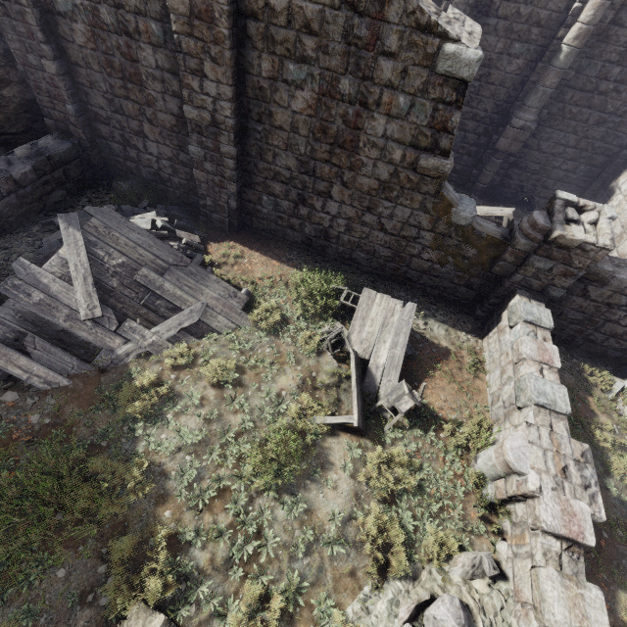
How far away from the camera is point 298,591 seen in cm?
495

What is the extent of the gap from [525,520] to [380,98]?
8613 millimetres

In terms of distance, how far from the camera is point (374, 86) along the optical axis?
6527 mm

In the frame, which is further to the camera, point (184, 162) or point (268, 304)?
point (184, 162)

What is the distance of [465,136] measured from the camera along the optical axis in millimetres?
14695

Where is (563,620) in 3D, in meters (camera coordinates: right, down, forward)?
(3.49, 4.28, 4.37)

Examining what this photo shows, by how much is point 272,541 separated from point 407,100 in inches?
345

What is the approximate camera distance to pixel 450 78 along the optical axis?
607 cm

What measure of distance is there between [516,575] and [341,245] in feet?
27.5

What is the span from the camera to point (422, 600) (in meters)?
4.88

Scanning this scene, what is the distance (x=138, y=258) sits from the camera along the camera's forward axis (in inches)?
293

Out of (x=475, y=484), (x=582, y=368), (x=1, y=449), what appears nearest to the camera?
(x=1, y=449)

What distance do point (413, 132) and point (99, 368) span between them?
8497 mm

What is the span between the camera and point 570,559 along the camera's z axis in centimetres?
503

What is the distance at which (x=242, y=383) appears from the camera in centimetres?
702

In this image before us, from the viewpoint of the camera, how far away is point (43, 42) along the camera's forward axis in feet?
25.3

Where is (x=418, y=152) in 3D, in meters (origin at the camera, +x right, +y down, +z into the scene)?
(2.42, -3.70, 7.19)

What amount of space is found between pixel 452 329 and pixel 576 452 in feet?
13.7

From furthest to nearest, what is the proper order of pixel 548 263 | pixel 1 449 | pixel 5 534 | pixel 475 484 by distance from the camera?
1. pixel 548 263
2. pixel 475 484
3. pixel 1 449
4. pixel 5 534

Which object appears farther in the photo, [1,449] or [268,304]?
[268,304]

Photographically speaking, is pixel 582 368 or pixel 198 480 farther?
pixel 582 368

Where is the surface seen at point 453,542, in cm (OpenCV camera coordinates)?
(252, 413, 566)

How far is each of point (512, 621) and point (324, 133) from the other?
10000mm
